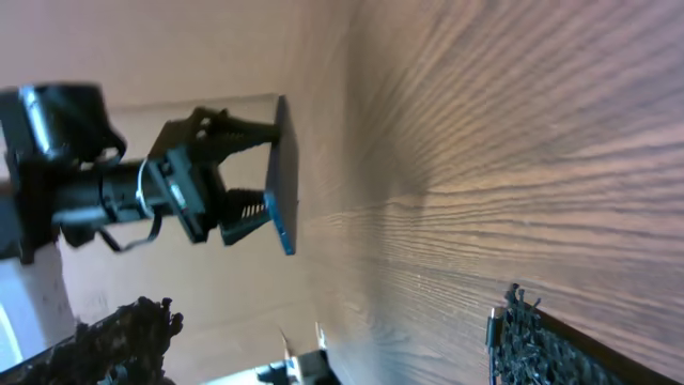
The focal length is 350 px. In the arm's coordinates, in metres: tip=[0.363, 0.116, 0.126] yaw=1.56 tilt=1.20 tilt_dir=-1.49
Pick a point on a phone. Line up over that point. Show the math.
Phone: at (280, 175)
Going straight down, the gripper lands at: (668, 215)
Error right in the picture: about -0.186 m
Error up in the picture: about -0.050 m (measured in the arm's xy plane; from this camera angle, the point appears above the landing spot)
Picture right, in the arm's axes = (cos(yaw), sin(yaw)) = (cos(1.56), sin(1.56)) = (0.011, 1.000)
Picture up, in the arm's axes = (-sin(yaw), cos(yaw)) = (-1.000, 0.011)
Move = error right * picture right + error up * picture up = -0.186 * (0.011, 1.000) + (-0.050) * (-1.000, 0.011) = (0.048, -0.187) m
Target = tip + move = (0.363, 0.116) + (0.048, -0.187) = (0.411, -0.071) m
Length of the move = sqrt(0.048^2 + (-0.187)^2) = 0.193 m
Lined up already (within 0.02 m)? 0.193 >= 0.02, so no
